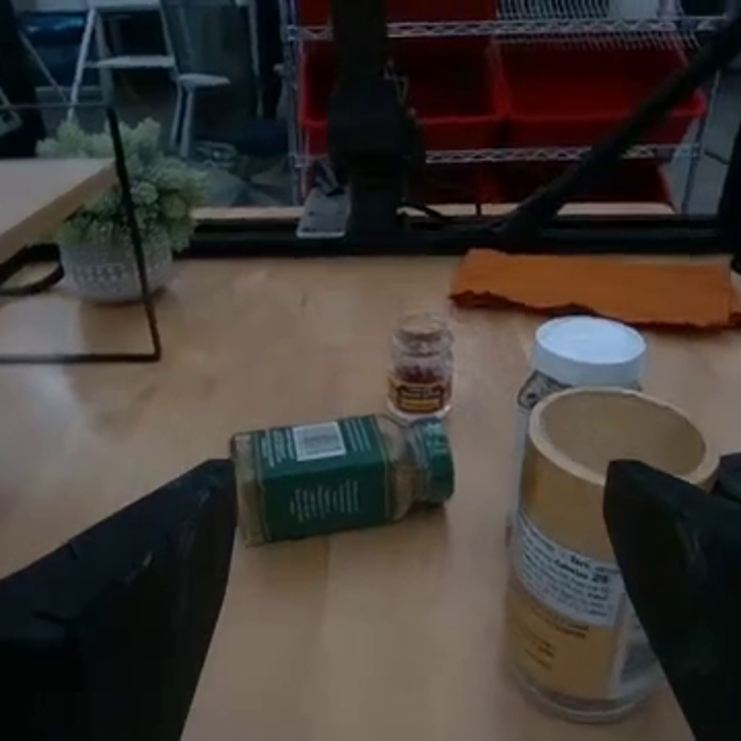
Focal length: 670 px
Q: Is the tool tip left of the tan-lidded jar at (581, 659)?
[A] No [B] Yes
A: B
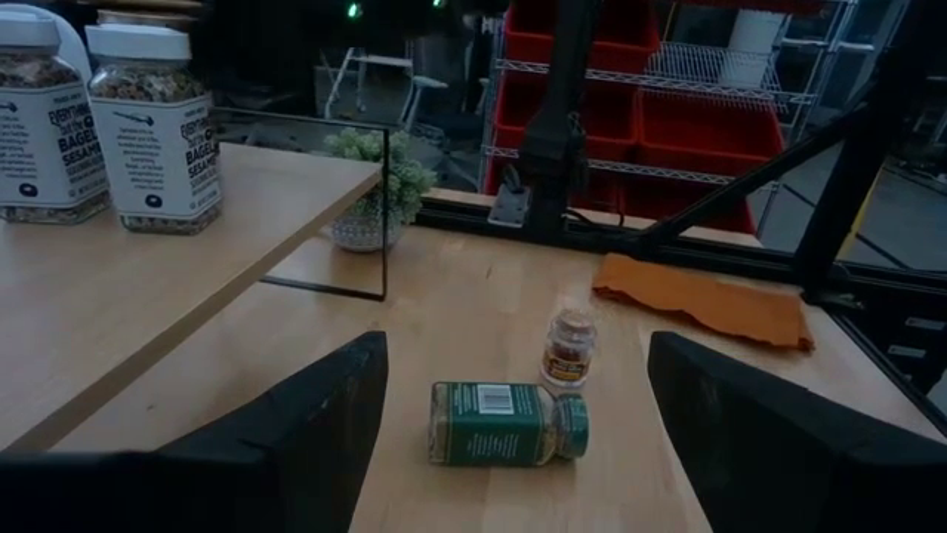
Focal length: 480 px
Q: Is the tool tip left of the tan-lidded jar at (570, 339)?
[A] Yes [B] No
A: A
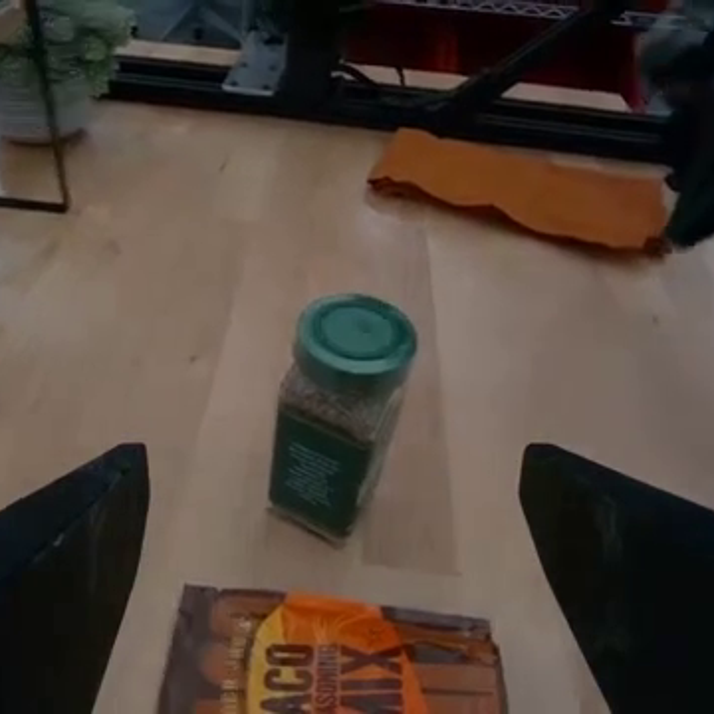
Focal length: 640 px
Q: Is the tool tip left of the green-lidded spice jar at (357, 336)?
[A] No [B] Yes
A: B
